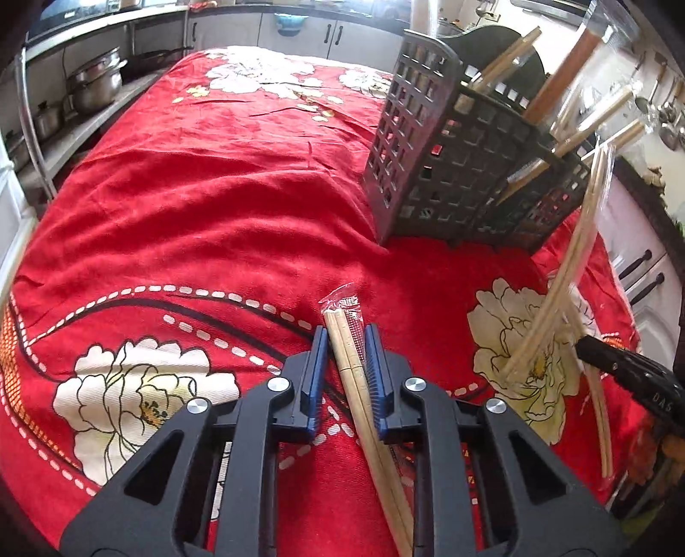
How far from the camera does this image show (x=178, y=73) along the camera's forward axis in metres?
0.26

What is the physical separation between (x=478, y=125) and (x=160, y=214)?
0.595ft

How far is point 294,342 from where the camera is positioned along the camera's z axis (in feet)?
0.38

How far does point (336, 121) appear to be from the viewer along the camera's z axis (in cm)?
24.5

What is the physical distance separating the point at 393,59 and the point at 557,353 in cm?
168.7

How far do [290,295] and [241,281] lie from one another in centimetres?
2.6

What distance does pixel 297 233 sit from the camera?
0.486 ft

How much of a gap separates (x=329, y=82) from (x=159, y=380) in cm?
39.9

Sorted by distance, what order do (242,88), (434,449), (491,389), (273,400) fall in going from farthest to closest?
(242,88), (491,389), (273,400), (434,449)

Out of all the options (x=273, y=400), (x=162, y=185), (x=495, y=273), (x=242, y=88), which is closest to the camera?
(x=273, y=400)

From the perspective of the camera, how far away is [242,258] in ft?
0.43

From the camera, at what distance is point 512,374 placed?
124 millimetres

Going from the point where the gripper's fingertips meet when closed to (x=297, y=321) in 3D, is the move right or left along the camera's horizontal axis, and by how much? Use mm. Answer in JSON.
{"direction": "left", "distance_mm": 21}

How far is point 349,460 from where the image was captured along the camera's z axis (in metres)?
0.09

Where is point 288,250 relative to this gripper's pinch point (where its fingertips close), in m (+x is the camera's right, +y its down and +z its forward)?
(-0.029, -0.048, 0.012)

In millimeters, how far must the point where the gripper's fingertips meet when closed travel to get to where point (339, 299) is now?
22

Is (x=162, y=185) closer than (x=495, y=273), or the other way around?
(x=162, y=185)

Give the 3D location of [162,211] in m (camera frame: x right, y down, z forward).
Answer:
(-0.110, -0.038, 0.131)

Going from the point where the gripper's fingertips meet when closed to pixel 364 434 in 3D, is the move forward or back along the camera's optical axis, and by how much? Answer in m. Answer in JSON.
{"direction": "back", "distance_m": 0.038}

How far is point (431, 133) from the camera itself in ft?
0.34

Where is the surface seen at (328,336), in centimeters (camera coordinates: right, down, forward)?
(-0.6, 2.8, 11.5)

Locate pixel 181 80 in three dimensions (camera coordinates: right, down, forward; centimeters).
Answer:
(-23.4, -28.1, 25.4)

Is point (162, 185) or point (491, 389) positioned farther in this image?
point (162, 185)

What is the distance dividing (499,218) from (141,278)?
232 mm

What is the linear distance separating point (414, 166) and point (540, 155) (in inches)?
3.35

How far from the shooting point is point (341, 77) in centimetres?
33.3

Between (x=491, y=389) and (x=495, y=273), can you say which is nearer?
(x=491, y=389)
